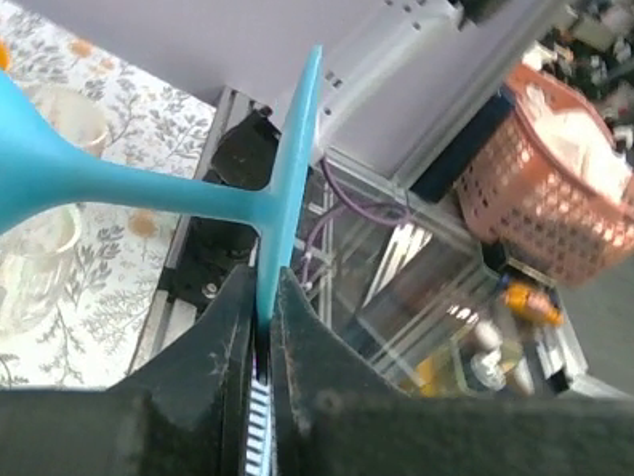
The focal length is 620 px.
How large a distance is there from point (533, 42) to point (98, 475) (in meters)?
0.870

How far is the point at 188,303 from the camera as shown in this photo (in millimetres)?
573

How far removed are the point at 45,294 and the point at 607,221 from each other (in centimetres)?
82.0

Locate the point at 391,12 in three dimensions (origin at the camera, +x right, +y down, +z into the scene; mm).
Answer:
(65, -199, 541)

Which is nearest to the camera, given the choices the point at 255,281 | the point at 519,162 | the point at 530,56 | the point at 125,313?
the point at 255,281

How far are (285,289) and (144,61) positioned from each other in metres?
0.801

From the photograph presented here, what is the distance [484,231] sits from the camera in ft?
3.137

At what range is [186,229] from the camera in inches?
24.64

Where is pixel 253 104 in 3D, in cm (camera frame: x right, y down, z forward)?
(-9.2, -19.3, 88.8)

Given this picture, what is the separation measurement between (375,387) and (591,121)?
107.7 cm

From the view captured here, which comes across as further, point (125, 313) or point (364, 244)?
point (364, 244)

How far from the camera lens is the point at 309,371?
0.086 metres

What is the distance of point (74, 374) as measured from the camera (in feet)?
1.521

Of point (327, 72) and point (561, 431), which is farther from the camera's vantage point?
point (327, 72)

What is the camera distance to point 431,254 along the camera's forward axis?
901 millimetres

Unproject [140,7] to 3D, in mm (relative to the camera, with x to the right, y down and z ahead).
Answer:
(-237, -309, 800)

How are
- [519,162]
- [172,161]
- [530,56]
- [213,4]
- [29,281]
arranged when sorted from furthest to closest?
[530,56] → [519,162] → [213,4] → [172,161] → [29,281]

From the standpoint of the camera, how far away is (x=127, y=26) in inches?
32.06

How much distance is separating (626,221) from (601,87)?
545 millimetres

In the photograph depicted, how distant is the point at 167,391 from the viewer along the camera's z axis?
0.076 m

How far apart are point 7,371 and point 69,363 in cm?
4.6

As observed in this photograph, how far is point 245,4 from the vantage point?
80.1 cm

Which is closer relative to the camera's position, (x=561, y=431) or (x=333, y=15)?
(x=561, y=431)
